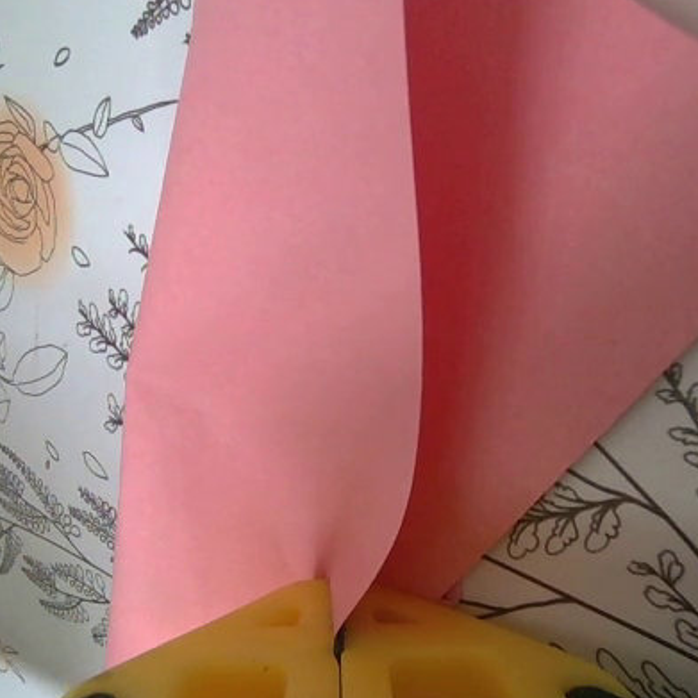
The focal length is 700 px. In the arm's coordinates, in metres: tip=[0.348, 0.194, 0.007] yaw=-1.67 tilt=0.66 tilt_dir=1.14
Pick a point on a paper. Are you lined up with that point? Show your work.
Paper: pixel (609, 177)
Going straight down, the gripper lands at: (343, 610)
Gap right in the image ~ 0.032 m
Gap up in the image ~ 0.055 m
Image right, in the arm's axes = (cos(yaw), sin(yaw)) = (cos(-1.67), sin(-1.67)) = (-0.099, -0.995)
Image up, in the arm's axes = (-sin(yaw), cos(yaw)) = (0.995, -0.099)
Move = gap right * image right + gap up * image up = 0.032 * (-0.099, -0.995) + 0.055 * (0.995, -0.099) = (0.052, -0.037) m
New position = tip + move = (0.348, 0.194) + (0.052, -0.037) = (0.400, 0.157) m
Distance to move = sqrt(0.052**2 + (-0.037)**2) = 0.064 m
Lined up (within 0.02 m)? 0.064 >= 0.02, so no
